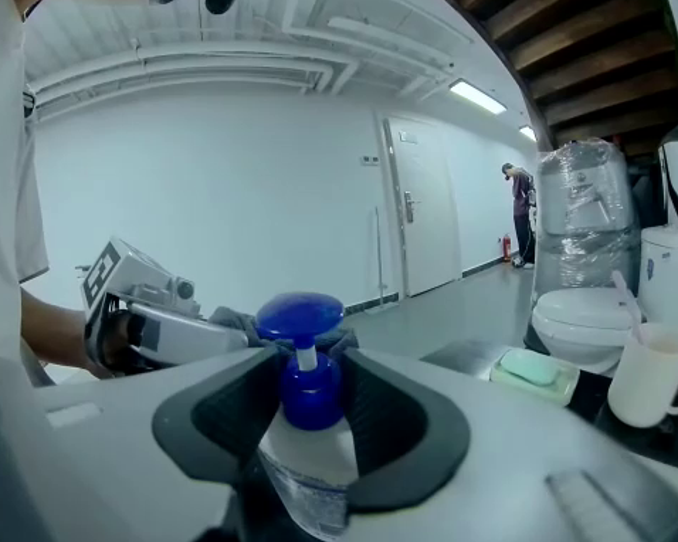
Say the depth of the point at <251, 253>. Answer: About 1.63 meters from the camera.
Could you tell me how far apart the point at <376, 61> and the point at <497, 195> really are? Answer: The distance is about 2.73 meters.
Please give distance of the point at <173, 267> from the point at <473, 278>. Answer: It comes to 3.25 meters.
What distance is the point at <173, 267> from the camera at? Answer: I'd estimate 1.39 meters.
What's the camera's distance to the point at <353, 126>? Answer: About 1.86 meters from the camera.
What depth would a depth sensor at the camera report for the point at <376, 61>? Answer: Roughly 1.45 meters.
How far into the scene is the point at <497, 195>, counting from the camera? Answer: It's about 2.93 meters away.
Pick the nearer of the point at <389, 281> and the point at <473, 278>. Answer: The closer one is the point at <389, 281>.
